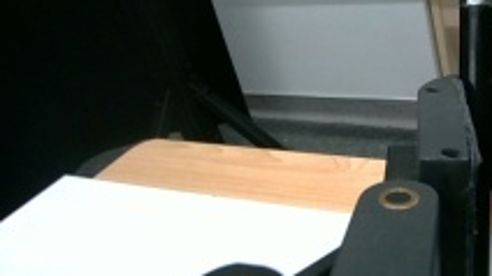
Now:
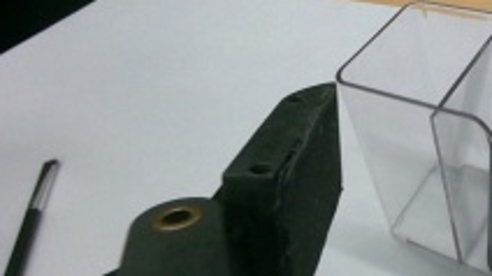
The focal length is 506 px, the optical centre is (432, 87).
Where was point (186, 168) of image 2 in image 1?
out of view
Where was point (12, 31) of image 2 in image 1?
out of view
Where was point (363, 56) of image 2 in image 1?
out of view
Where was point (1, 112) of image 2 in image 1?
out of view
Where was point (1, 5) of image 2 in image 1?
out of view
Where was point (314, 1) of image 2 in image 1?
[253, 208]
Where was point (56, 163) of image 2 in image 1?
out of view
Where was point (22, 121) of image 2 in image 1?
out of view
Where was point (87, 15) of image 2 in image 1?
out of view
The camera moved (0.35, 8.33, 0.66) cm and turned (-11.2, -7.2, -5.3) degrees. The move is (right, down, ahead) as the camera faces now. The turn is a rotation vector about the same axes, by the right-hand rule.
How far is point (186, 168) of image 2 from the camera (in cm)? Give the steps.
Same point in image 1: out of view, so can't triangulate
Depth by eye ≈ 31.2 cm
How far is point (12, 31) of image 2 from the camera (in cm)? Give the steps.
Same point in image 1: out of view, so can't triangulate
Depth by eye ≈ 107.0 cm
